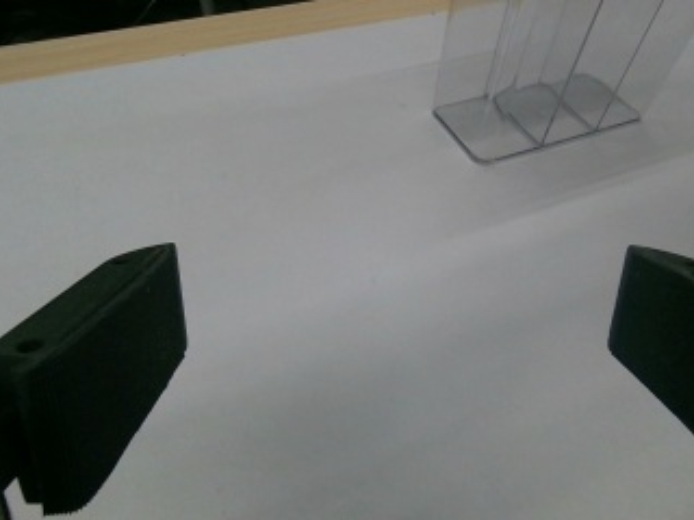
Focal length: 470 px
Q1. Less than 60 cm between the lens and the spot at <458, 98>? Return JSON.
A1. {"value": true}

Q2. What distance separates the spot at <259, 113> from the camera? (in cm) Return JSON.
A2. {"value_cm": 29.4}

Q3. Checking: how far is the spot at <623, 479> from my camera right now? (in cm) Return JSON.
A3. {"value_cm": 16.3}

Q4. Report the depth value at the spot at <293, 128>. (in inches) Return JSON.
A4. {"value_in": 11.2}

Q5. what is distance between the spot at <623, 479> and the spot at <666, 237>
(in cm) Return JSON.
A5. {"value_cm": 13.2}

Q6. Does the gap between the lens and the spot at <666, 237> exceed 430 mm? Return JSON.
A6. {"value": false}

